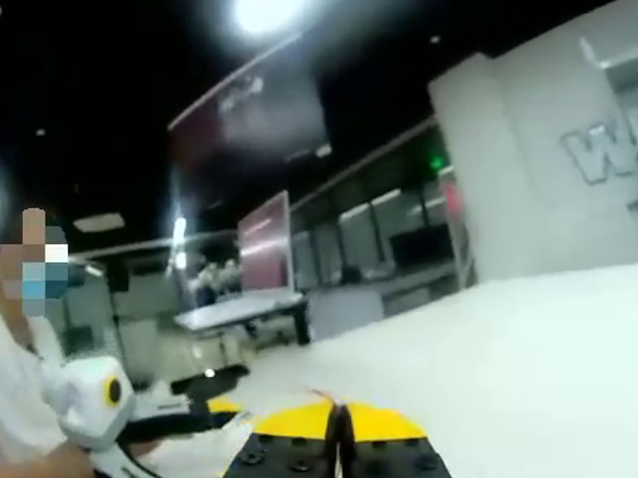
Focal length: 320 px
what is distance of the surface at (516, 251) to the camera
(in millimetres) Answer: The depth is 2285 millimetres.
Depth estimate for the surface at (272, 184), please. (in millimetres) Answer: Its depth is about 787 millimetres.
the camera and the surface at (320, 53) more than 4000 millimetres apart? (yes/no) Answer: no
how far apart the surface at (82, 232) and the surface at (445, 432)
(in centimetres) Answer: Just about 503.6 centimetres.
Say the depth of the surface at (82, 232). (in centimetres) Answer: 376.1 centimetres.
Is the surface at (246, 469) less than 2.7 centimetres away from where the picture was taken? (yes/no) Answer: no
